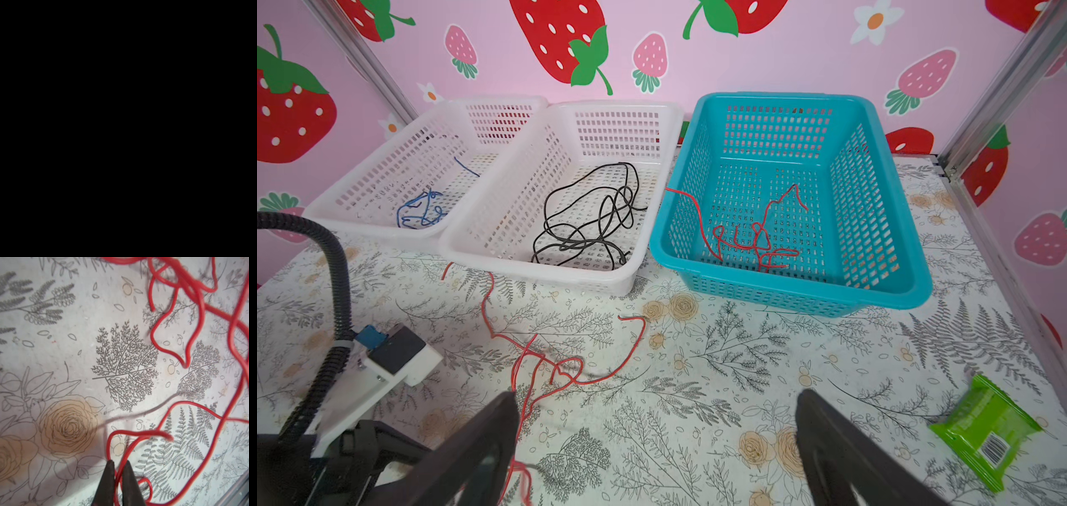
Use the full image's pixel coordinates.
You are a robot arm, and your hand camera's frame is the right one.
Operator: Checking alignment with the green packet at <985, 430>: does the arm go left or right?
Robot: right
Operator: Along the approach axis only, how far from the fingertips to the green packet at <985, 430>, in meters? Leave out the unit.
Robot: 0.10
